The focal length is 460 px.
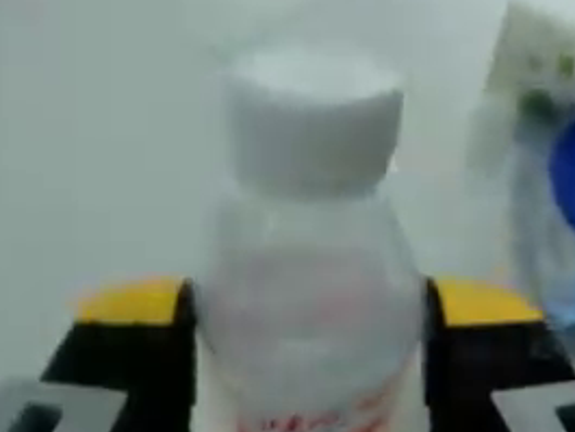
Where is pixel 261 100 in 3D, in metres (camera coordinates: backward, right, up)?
(-0.075, -0.004, 0.019)

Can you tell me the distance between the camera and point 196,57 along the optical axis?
0.39 metres

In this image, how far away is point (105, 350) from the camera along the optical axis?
0.275ft

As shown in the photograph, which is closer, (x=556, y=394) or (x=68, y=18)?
(x=556, y=394)

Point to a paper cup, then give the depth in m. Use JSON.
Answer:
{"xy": [537, 64], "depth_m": 0.234}

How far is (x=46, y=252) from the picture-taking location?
0.928ft

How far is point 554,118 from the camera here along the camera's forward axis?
26.7 centimetres

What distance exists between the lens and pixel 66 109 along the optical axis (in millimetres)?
373

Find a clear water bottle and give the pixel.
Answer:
(307, 298)

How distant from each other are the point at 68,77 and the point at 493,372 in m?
0.45

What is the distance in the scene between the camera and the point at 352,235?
0.09 m

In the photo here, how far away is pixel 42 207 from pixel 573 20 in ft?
1.59

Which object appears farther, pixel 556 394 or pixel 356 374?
pixel 356 374

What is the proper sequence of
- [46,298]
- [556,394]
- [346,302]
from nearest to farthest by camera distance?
[556,394] < [346,302] < [46,298]

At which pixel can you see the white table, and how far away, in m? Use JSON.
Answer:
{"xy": [87, 103], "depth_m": 0.374}

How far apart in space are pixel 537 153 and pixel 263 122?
0.24m

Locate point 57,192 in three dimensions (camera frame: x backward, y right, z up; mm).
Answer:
(-315, -170, 9)

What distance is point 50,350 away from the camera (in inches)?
9.44

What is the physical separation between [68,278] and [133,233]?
5.3 centimetres

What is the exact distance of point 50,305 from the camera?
10.15 inches
